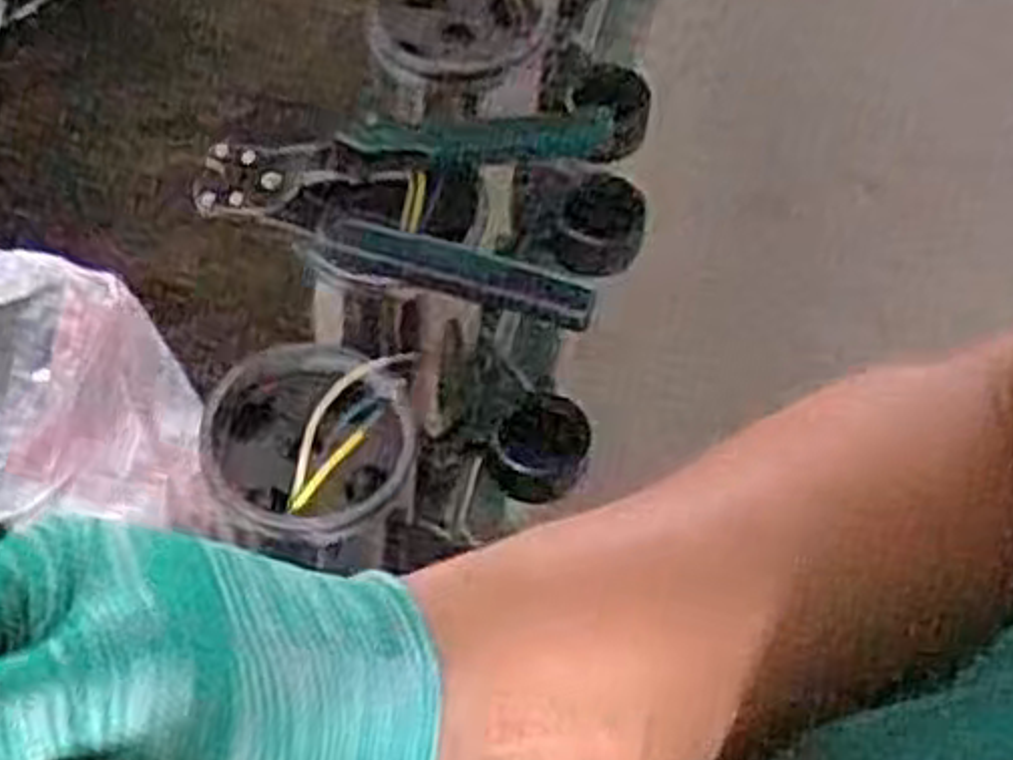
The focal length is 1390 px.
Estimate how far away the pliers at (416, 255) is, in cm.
60.6
